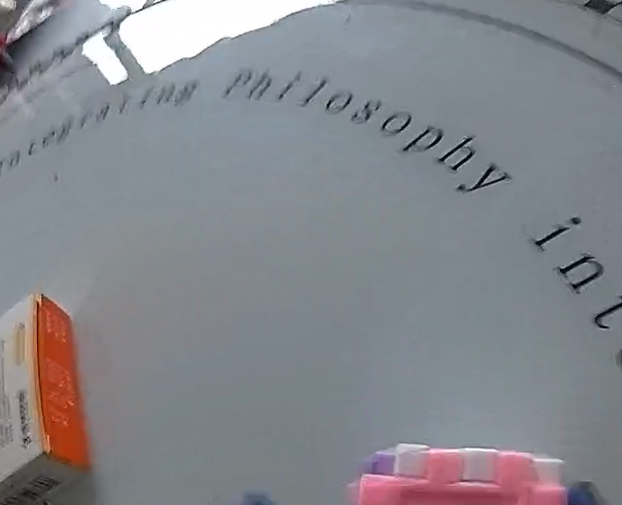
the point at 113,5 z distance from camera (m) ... 1.685
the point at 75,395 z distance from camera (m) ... 0.176
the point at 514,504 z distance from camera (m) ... 0.081
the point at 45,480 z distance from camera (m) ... 0.156
